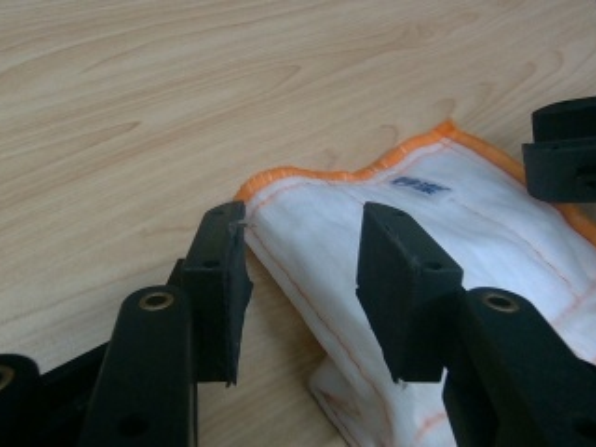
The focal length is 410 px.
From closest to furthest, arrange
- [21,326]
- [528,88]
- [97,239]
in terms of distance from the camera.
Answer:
1. [21,326]
2. [97,239]
3. [528,88]

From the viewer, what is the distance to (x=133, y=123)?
18.7 cm

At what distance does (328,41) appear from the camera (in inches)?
9.94

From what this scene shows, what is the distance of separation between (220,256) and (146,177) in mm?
112

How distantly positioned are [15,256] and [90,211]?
3.1 cm

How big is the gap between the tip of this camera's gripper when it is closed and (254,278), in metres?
0.048

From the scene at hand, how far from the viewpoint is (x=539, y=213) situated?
17.3 cm

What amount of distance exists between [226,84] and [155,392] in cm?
19.0

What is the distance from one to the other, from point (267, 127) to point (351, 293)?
0.116m

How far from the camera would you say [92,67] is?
203 mm

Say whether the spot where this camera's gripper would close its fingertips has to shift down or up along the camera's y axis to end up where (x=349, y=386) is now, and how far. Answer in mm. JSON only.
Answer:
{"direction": "down", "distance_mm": 37}

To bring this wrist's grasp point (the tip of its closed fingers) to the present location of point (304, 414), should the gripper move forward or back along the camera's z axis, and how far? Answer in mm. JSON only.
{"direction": "forward", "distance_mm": 19}

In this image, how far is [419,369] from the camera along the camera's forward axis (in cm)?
8.0

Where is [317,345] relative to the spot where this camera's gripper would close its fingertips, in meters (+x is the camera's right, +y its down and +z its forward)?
(0.006, 0.037, 0.033)

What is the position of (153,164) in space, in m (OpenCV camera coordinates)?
(-0.065, -0.026, 0.177)

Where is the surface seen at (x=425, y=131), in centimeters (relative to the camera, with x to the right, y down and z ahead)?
(6.7, -4.9, 22.1)

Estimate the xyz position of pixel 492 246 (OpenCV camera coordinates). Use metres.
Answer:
(0.067, 0.008, 0.144)

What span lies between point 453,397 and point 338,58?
214 millimetres

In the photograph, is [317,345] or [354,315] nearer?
[354,315]

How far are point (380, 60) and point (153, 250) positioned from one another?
18.1cm

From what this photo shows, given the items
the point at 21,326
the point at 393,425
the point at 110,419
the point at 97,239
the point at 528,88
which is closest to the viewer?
the point at 110,419

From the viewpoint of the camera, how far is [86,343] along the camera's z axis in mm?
131

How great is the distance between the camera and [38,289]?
0.137 meters

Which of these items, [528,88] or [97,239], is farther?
[528,88]

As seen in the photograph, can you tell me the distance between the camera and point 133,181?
17.0 cm

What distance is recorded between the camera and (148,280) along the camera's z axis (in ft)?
0.484

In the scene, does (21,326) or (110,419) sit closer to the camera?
(110,419)
